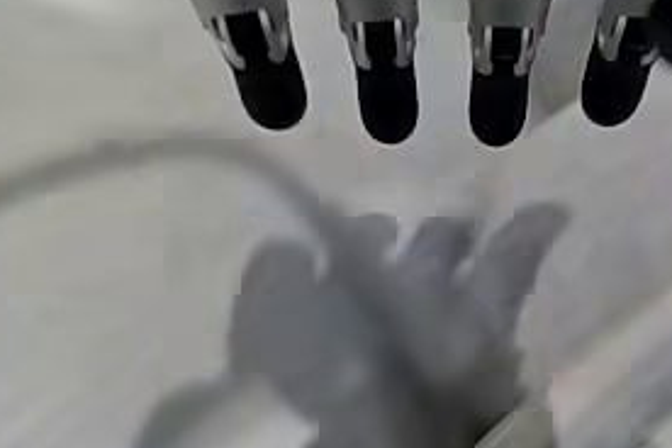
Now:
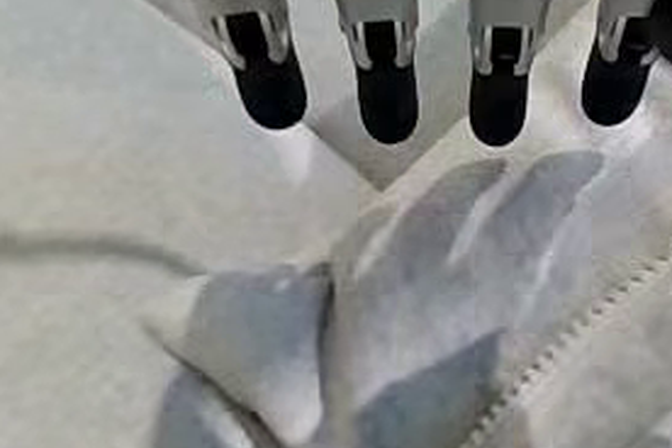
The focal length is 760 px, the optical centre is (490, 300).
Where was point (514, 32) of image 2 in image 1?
on the gripper
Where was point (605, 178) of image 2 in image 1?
out of view
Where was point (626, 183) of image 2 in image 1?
out of view
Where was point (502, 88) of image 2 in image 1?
on the gripper
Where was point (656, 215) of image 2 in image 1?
out of view
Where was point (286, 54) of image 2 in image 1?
on the gripper
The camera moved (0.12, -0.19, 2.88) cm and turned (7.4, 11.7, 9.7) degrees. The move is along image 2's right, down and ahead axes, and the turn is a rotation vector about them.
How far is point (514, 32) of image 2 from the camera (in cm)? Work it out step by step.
Same point in image 1: it moves with the camera, so can't triangulate
Depth ≈ 15.4 cm
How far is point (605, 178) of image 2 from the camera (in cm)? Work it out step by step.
Same point in image 1: out of view, so can't triangulate
Depth ≈ 16.3 cm
